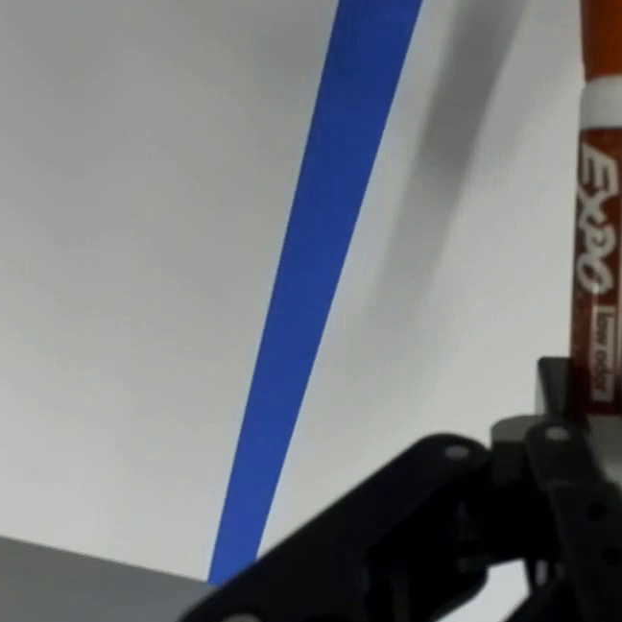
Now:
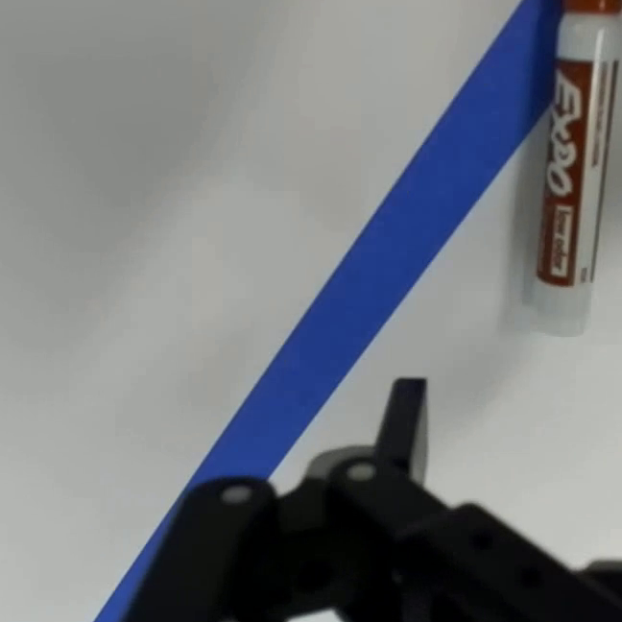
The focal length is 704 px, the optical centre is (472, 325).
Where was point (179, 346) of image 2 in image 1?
[198, 249]
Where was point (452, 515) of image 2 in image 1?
on the gripper
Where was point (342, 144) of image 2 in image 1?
[262, 27]
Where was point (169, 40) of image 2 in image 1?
out of view
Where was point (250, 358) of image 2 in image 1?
[259, 247]
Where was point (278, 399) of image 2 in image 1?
[296, 279]
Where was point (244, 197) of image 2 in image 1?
[198, 102]
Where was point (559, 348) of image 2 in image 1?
[532, 177]
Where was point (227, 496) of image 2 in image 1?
on the gripper
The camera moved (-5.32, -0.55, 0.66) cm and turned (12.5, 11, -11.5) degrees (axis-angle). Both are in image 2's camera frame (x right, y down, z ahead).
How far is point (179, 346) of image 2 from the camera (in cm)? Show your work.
In image 1: (198, 249)
Lens distortion: small
Without the rotation = (198, 249) rotated by (-12.5, -11, 11.5) degrees = (39, 330)
Parallax in x = 39 - 179 = -140 px
Pixels from centre = 39 - 472 = -433 px
Depth = (focal length * move right - pixels from centre * move ahead) / parallax = (704 * (-5.32) - (-433) * 0.66) / (-140) = (-3745.28 - (-285.78)) / (-140) = -3459.5 / (-140) = 24.7 cm
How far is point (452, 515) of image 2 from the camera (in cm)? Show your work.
In image 1: it moves with the camera, so can't triangulate
Estimated depth ~ 9.7 cm
